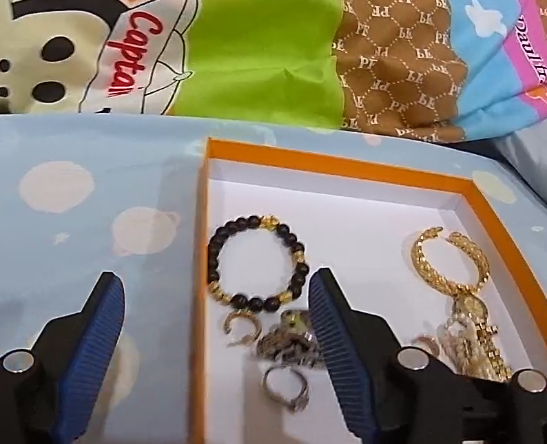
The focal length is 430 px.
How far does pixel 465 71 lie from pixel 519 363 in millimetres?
285

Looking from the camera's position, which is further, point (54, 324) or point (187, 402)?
point (187, 402)

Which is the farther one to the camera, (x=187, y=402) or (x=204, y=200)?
(x=204, y=200)

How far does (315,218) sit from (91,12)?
21.4cm

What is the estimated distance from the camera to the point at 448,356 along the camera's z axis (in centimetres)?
21.4

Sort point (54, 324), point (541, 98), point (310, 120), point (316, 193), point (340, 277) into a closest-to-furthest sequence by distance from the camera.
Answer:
point (54, 324), point (340, 277), point (316, 193), point (310, 120), point (541, 98)

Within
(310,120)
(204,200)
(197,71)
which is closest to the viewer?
(204,200)

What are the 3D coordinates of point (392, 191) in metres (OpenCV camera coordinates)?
(0.086, -0.020, 0.298)

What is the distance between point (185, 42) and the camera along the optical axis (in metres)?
0.305

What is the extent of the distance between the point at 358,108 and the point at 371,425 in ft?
1.097

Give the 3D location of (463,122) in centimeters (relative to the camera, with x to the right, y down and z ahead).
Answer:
(19.9, -9.6, 39.8)

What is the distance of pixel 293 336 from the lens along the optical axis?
0.185m

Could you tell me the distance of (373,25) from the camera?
0.372 metres

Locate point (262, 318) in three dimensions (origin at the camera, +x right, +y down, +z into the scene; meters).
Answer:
(-0.004, 0.047, 0.204)

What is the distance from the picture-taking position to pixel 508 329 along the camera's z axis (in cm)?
23.7

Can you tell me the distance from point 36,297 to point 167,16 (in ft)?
0.730

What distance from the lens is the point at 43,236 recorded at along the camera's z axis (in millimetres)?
198

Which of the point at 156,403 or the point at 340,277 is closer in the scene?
the point at 156,403

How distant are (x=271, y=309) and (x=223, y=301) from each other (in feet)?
0.079

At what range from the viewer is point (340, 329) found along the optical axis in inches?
3.87

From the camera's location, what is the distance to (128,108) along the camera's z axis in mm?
286

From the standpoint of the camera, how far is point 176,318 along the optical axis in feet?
0.621

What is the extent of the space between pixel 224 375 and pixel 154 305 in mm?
46
